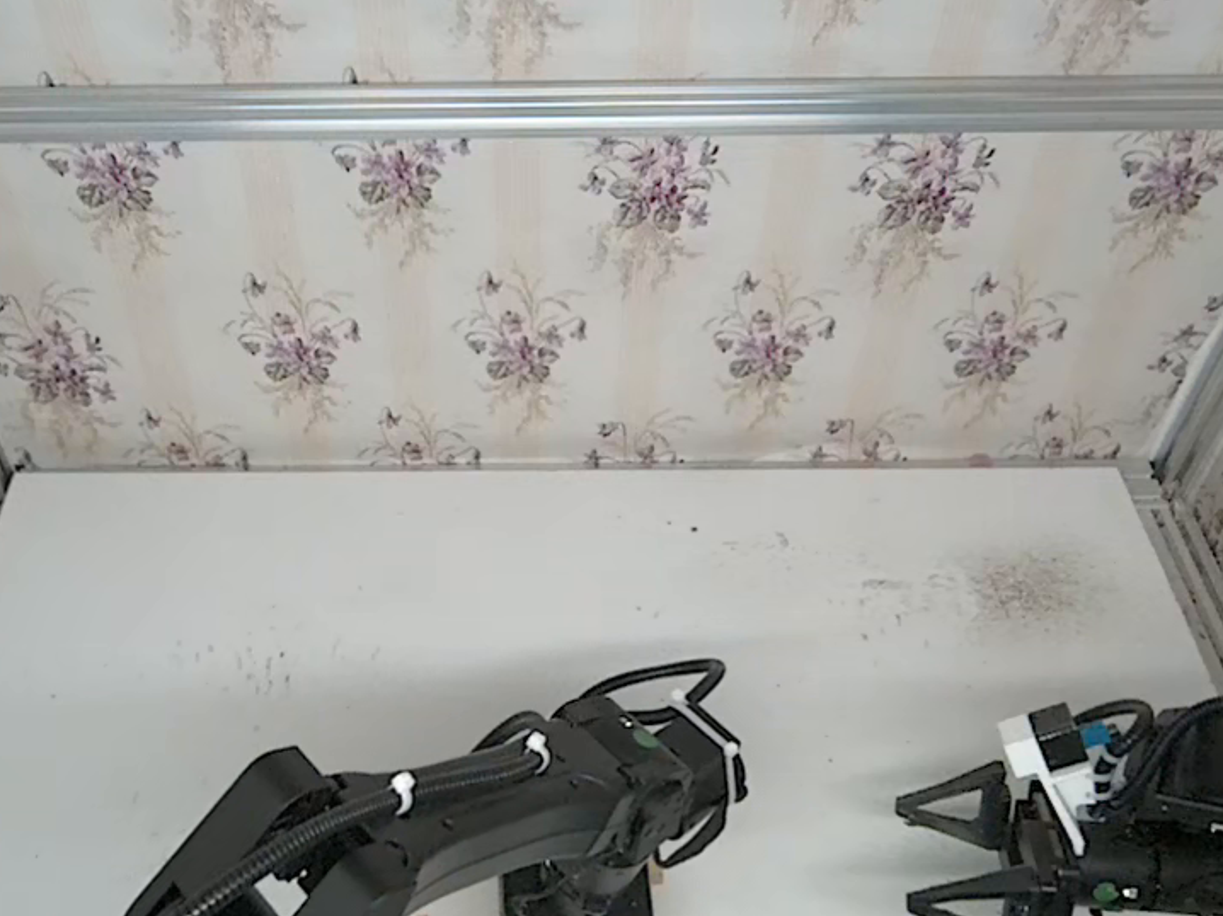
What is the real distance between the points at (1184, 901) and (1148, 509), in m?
0.560
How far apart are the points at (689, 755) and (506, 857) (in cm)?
20.1
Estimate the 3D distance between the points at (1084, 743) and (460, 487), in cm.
68.0
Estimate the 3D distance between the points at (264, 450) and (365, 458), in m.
0.101
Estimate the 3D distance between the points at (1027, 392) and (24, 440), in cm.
99.1
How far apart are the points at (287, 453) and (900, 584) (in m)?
0.613
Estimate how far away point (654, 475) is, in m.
1.257
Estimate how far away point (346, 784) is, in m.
0.553
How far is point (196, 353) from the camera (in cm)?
117.1
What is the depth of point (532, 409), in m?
1.227
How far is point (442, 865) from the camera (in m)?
0.551
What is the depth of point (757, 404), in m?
1.227
